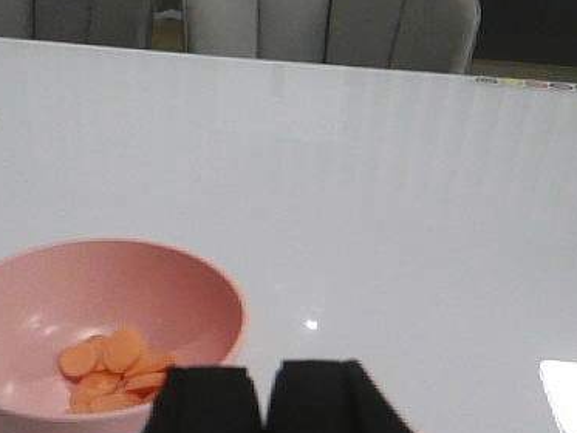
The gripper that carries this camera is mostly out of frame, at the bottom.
the pink bowl at column 5, row 325 depth (from camera): 14.4 inches
the pink bowl at column 5, row 325 lateral position vs fingertips: left by 4.7 inches
